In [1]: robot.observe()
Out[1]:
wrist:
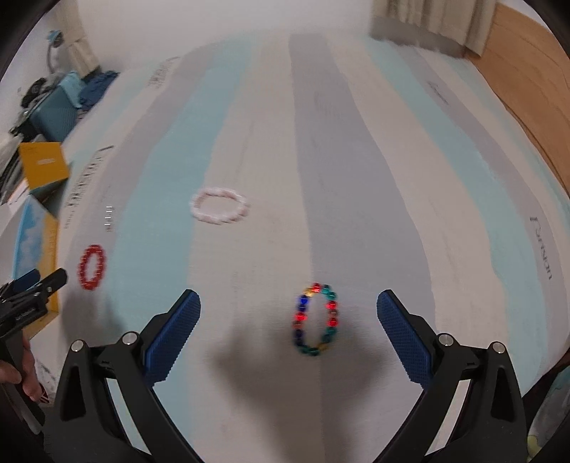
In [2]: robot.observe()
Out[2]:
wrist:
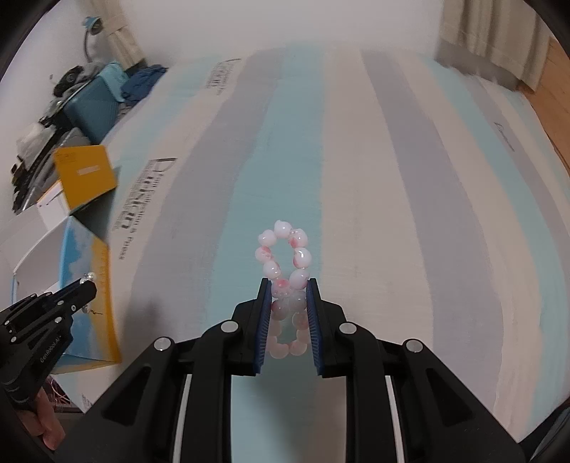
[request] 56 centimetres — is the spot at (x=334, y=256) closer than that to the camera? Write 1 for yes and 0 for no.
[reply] 1
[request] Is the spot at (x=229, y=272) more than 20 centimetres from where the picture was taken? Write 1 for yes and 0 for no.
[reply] 1
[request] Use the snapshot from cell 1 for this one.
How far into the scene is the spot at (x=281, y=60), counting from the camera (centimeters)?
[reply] 55.8 centimetres or so.
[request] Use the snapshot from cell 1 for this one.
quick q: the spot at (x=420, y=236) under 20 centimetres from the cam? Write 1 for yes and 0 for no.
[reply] 0
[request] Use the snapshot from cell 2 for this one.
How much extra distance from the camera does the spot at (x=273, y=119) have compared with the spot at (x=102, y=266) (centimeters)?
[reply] It's 17.8 centimetres deeper.
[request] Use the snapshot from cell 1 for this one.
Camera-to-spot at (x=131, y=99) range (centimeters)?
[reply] Maybe 54.1 centimetres.
